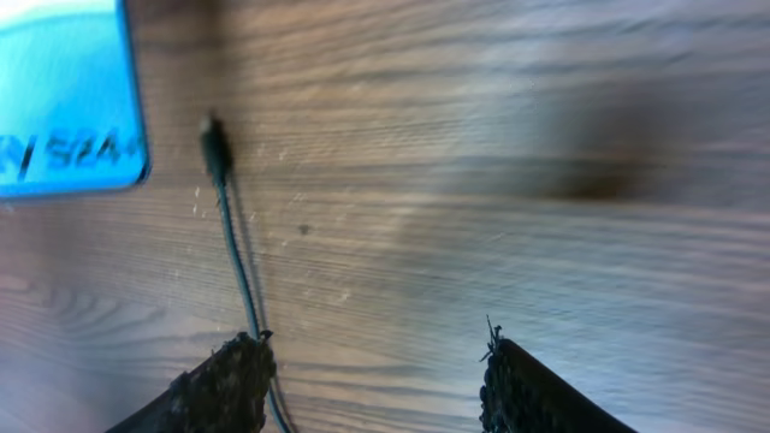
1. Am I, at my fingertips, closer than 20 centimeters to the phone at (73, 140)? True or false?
True.
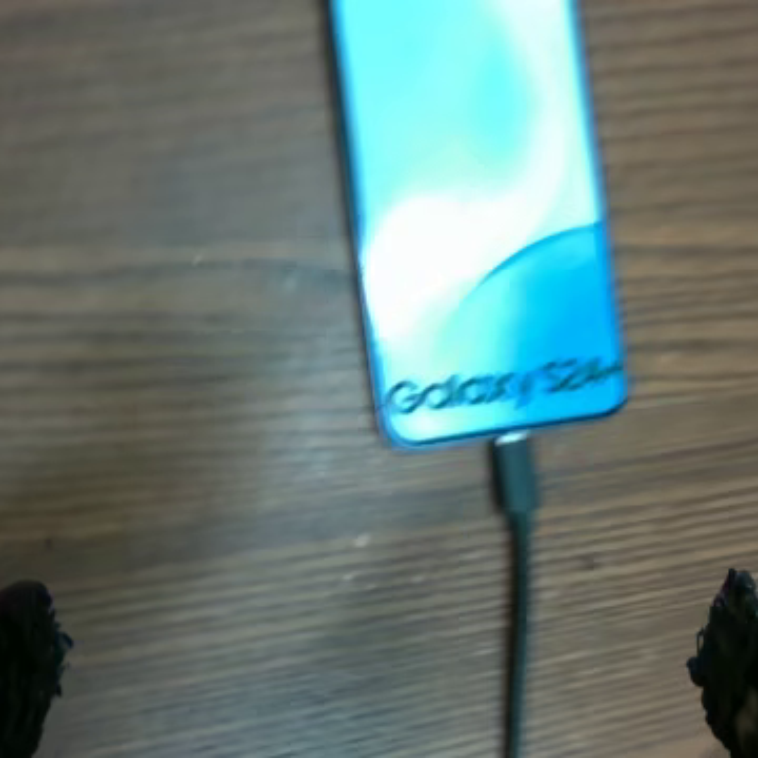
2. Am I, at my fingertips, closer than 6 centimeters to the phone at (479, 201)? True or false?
False.
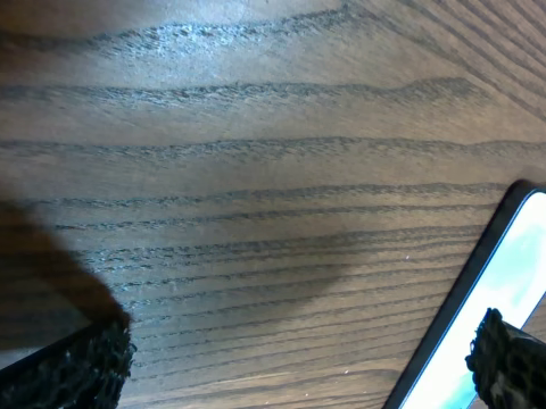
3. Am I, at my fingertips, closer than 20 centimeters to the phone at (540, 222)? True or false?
True.
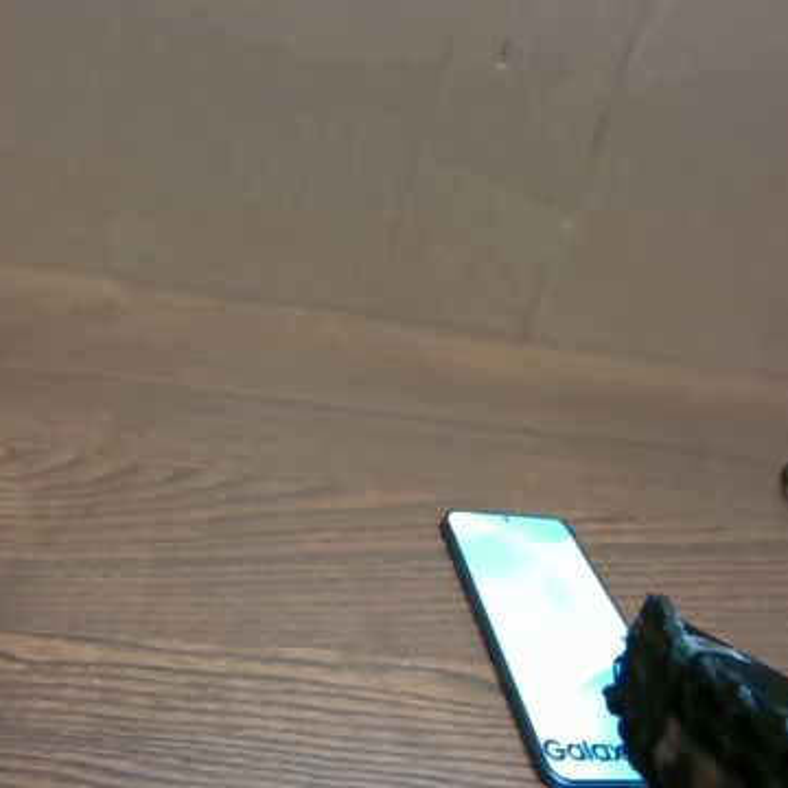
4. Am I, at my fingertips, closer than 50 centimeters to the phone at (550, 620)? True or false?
True.
